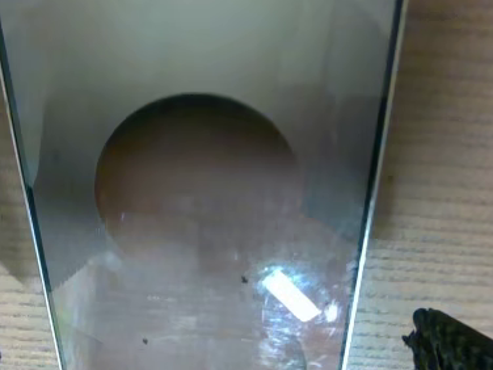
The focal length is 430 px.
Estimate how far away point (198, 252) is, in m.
0.108
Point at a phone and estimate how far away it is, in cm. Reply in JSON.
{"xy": [197, 58], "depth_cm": 8.9}
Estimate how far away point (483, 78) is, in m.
0.095
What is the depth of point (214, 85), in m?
0.091
